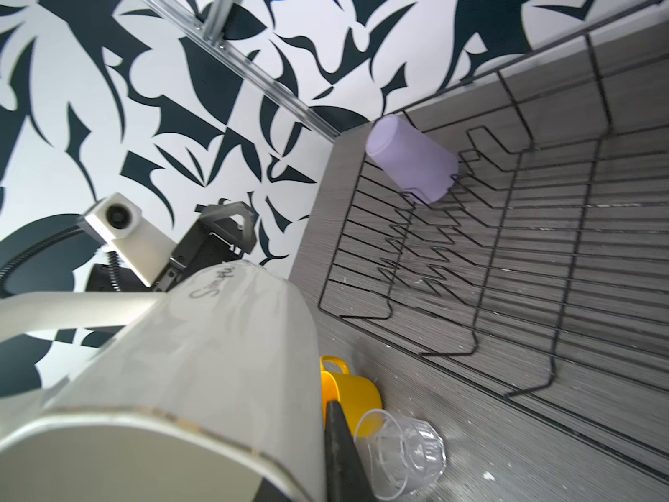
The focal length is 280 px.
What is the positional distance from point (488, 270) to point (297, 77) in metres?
0.596

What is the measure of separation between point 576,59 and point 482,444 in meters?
0.477

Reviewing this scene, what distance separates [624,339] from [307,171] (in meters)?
0.719

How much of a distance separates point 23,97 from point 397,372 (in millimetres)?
816

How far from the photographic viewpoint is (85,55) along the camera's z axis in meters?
0.531

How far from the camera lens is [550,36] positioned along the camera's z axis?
427 millimetres

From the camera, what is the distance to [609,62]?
1.195ft

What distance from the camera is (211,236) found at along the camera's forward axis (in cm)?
30.0

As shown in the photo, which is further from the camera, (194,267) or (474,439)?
(474,439)

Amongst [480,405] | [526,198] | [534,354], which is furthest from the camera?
[526,198]

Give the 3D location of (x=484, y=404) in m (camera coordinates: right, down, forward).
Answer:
(0.176, 0.170, 0.344)

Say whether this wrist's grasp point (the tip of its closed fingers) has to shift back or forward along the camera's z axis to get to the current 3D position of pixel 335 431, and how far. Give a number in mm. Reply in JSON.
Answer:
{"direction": "back", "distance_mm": 18}

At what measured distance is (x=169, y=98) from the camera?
61.9 cm

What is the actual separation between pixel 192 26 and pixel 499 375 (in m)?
0.834

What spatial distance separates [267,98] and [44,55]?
1.460 feet

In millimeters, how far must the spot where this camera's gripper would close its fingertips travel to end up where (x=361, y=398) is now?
353

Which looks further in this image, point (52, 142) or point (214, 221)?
point (52, 142)

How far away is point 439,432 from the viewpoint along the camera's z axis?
1.220 feet

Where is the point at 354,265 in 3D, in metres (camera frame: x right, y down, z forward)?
(0.039, 0.030, 0.601)

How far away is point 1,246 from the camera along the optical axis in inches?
19.50

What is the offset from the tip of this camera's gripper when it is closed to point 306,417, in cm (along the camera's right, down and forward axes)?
(-0.1, -1.3, -2.6)

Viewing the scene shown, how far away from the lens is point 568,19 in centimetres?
40.3

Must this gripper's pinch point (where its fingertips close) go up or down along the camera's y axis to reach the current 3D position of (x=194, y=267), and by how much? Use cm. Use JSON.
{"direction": "up", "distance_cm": 3.5}

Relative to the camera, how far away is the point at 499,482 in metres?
0.312

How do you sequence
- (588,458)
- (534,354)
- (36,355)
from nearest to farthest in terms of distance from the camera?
(588,458) < (534,354) < (36,355)

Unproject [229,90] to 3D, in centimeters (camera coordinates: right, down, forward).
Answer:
(-26.5, -37.4, 68.8)

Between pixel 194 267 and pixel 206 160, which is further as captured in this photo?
pixel 206 160
